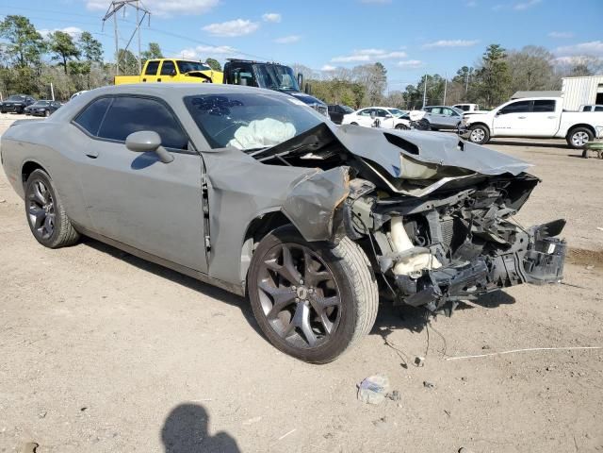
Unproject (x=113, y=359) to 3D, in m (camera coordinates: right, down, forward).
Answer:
(-1.16, 0.82, 2.91)

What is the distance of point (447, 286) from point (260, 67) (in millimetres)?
13969

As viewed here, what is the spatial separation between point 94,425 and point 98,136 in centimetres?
249

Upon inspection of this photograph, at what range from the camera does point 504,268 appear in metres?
2.98

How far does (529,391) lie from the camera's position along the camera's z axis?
104 inches

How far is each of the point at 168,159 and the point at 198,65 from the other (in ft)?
57.8

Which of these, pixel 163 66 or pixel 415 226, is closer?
pixel 415 226

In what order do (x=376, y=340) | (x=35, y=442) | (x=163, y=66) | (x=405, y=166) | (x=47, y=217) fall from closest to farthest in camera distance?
(x=35, y=442), (x=405, y=166), (x=376, y=340), (x=47, y=217), (x=163, y=66)

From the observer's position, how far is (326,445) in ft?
7.30

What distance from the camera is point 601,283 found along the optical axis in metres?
4.09

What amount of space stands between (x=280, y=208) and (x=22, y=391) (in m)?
1.74

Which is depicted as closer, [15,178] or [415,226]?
[415,226]

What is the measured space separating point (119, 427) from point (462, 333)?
223 cm

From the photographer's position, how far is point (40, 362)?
9.36 feet

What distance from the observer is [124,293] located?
3.85 m

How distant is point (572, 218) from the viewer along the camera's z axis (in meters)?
6.30

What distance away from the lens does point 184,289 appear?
391 centimetres

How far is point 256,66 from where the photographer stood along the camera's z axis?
15.2 meters

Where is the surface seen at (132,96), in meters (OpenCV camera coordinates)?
(-1.38, -1.06, 3.84)

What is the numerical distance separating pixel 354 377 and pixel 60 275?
2.89m

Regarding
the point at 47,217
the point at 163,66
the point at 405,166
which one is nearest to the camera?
the point at 405,166

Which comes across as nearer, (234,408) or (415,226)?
(234,408)

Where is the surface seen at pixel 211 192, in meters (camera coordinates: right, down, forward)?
(-0.58, -0.22, 3.02)
